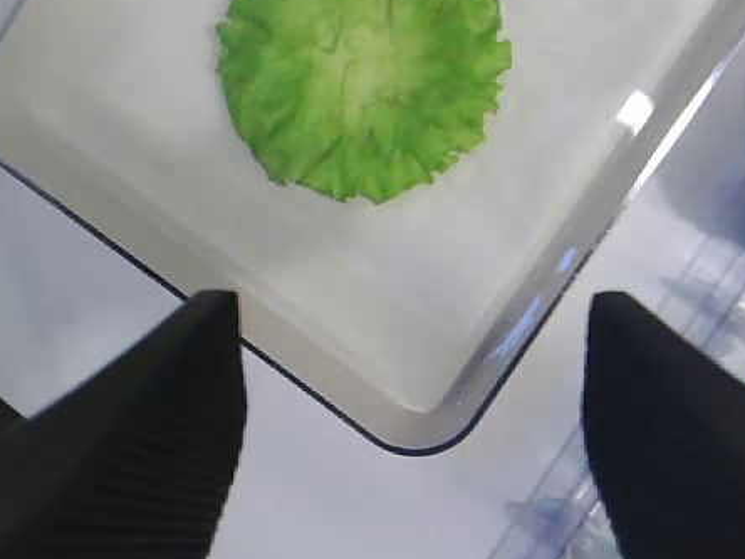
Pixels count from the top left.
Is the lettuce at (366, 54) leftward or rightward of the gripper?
Left
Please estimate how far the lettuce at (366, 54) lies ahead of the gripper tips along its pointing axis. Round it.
Around 8 in
